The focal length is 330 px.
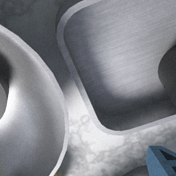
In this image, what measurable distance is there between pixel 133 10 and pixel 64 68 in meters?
0.067

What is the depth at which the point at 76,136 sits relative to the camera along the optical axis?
0.299 meters

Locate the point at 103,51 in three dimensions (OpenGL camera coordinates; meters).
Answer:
(0.011, 0.027, -0.255)

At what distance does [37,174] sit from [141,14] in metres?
0.146

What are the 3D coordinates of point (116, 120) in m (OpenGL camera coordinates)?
(0.023, -0.027, -0.282)

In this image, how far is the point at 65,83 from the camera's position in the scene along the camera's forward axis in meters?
0.269

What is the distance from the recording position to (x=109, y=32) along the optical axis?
0.811 feet

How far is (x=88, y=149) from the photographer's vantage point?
0.308 metres

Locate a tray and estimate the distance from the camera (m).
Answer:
[145,29], 0.249 m

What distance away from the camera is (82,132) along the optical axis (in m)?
0.297

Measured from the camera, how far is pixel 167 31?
252 millimetres

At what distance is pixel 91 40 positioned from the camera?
0.816ft

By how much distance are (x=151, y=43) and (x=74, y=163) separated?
0.133m

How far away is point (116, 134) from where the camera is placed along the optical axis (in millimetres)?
272
